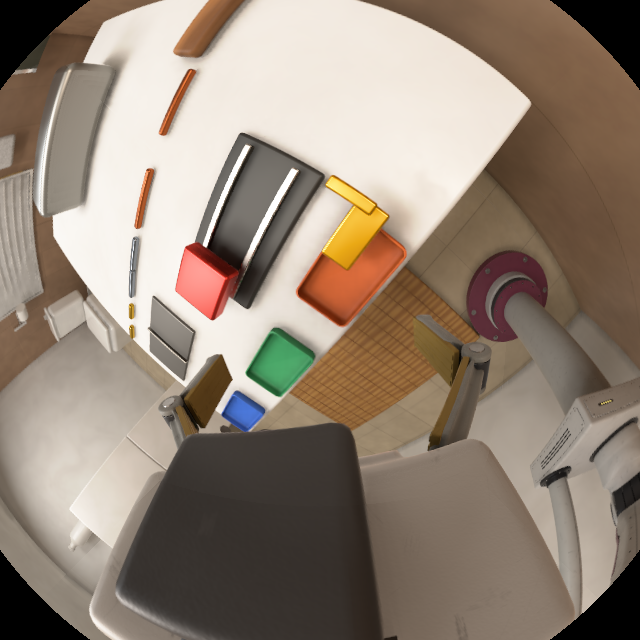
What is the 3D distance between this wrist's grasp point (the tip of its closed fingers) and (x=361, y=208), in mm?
127

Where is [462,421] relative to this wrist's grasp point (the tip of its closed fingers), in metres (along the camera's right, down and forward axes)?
(0.056, 0.016, -0.098)

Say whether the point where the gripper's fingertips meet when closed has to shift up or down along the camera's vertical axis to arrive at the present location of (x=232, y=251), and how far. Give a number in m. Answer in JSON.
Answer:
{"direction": "up", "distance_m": 0.116}

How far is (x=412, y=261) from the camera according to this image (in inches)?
39.45

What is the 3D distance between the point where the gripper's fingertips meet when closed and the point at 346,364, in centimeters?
121.2

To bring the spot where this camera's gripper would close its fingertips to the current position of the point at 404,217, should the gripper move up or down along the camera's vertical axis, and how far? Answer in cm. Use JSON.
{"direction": "up", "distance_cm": 13.7}

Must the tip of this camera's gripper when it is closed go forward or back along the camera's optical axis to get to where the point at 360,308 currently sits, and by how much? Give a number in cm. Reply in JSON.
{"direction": "forward", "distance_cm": 11.5}

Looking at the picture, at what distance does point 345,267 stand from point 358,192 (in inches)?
2.93

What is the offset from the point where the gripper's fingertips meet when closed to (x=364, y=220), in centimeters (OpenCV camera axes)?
(4.2, -11.3, 3.0)

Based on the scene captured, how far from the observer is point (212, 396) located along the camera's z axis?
0.467ft

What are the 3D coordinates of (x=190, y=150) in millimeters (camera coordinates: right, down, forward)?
(-190, -248, 249)

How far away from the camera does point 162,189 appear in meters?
0.290

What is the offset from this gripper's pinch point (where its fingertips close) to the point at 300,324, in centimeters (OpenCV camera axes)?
(-2.7, -1.6, 17.2)

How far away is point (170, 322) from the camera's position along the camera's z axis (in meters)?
0.420

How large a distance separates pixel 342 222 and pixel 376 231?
0.033 metres

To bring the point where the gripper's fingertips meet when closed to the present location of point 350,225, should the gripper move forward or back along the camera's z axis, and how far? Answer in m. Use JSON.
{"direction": "forward", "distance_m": 0.035}

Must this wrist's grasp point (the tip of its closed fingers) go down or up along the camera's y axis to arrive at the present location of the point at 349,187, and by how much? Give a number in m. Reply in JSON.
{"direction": "up", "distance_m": 0.137}

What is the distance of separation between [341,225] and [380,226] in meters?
0.036

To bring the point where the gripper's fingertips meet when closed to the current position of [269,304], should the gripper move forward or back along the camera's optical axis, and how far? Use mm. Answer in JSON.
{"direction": "forward", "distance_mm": 170}

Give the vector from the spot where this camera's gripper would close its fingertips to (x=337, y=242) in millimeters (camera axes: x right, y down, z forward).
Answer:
(18, -96, 47)
